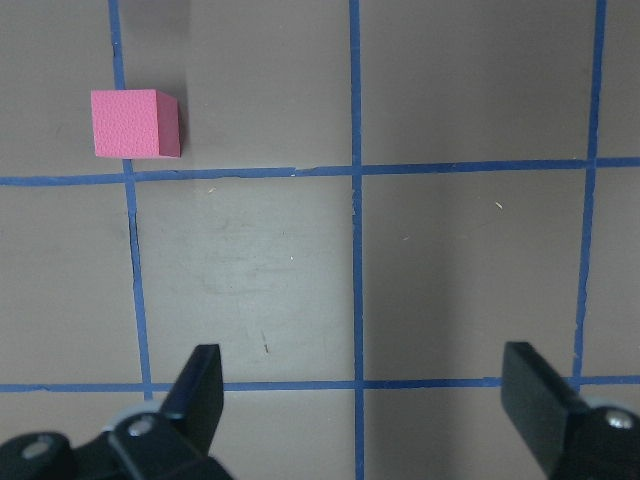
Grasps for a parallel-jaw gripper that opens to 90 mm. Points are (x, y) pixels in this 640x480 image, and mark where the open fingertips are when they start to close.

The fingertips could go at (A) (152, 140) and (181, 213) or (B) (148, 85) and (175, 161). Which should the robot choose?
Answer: B

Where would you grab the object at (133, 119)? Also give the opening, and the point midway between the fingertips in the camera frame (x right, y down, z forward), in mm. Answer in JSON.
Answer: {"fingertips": [[114, 162], [168, 90]], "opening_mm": 90, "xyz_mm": [-183, -109, 456]}

